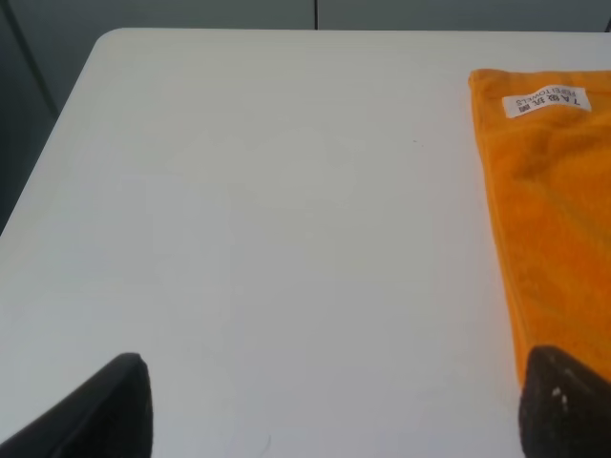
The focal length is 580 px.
What depth does the camera see the spot at pixel (516,237) at? Measure in inches.
17.6 inches

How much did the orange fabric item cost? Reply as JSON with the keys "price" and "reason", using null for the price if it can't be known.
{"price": null, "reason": "The photo doesn't show what the item cost, so I can't tell."}

What is the depth value of the spot at pixel (410,200)? Measure in inches.
19.5 inches

Tell me the distance between the camera and the spot at pixel (122,52). Measure in inches.
24.8 inches

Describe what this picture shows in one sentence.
An orange cloth with a white label lies at the right side of a mostly bare white tabletop, with dark gripper fingers showing at the bottom corners.

depth of the towel @ (550,209)
Measure in inches.
17.8 inches

